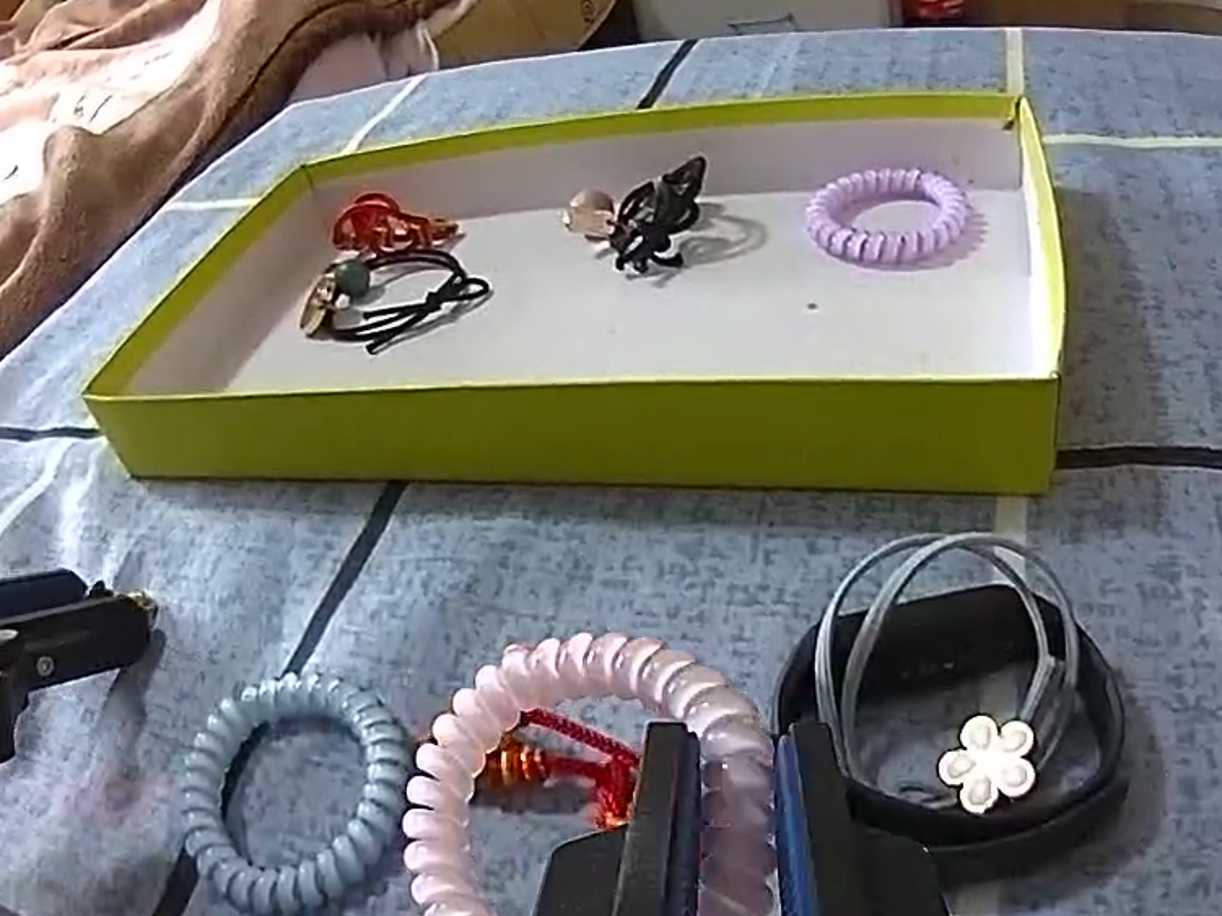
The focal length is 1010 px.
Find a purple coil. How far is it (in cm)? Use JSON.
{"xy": [874, 187], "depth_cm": 31.4}
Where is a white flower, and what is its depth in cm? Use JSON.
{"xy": [991, 767], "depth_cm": 16.0}
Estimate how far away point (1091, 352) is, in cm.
24.8
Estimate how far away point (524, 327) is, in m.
0.294
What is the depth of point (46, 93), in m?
1.045
